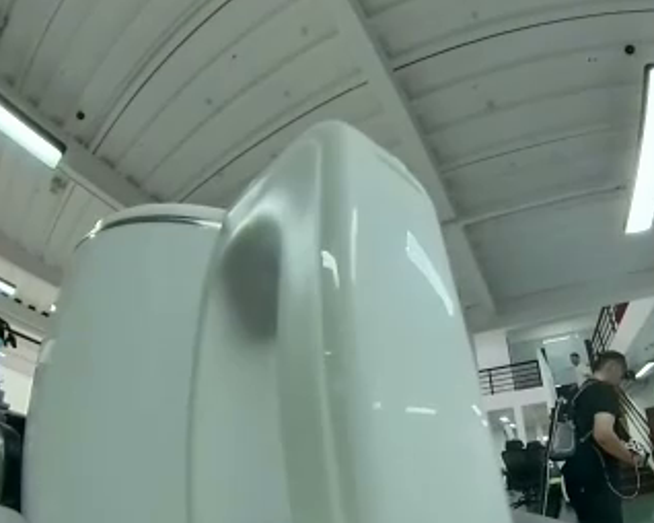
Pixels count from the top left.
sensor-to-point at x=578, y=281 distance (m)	2.35
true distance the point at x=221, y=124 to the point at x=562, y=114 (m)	1.87
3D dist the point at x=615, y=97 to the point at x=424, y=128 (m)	1.06
